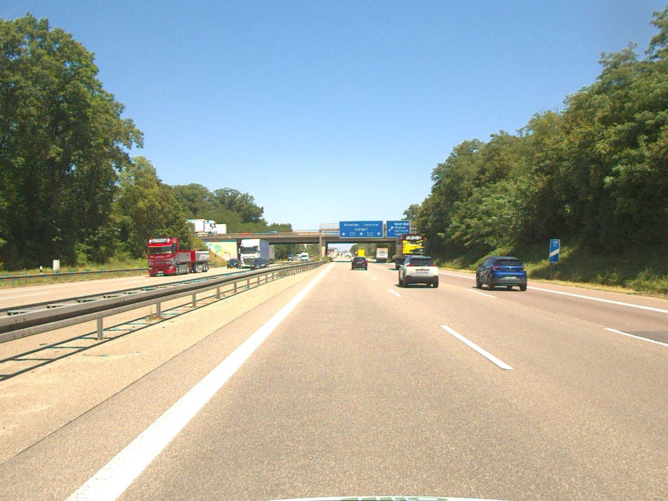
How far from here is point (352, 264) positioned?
73.5 metres

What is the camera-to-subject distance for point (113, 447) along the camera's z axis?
218 inches

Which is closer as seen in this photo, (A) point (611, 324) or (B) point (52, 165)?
(A) point (611, 324)

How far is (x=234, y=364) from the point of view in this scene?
10.1 metres

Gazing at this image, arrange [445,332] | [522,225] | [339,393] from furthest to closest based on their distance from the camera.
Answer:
[522,225]
[445,332]
[339,393]

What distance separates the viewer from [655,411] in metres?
6.77

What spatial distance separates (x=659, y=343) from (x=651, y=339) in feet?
1.57

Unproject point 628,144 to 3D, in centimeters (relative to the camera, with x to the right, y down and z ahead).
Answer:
(1859, -636, 4187)

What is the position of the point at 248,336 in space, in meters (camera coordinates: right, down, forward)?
(-1.67, 1.60, 13.28)

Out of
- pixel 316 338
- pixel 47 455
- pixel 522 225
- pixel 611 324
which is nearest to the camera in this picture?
pixel 47 455

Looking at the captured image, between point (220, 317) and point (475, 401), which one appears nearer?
point (475, 401)

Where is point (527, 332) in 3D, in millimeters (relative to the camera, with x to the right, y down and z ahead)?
(4073, 1651, 14044)

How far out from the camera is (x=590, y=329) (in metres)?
14.9

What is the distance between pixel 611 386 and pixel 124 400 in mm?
5703

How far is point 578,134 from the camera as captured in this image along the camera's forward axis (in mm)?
57207

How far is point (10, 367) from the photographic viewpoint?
9.76 meters

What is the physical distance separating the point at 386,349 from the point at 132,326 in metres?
6.73

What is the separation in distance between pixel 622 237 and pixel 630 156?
5511 millimetres

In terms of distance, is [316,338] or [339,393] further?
[316,338]

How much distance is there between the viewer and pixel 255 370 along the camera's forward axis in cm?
935

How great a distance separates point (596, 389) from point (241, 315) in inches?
448

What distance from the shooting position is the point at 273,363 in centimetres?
982

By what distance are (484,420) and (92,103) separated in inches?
3104
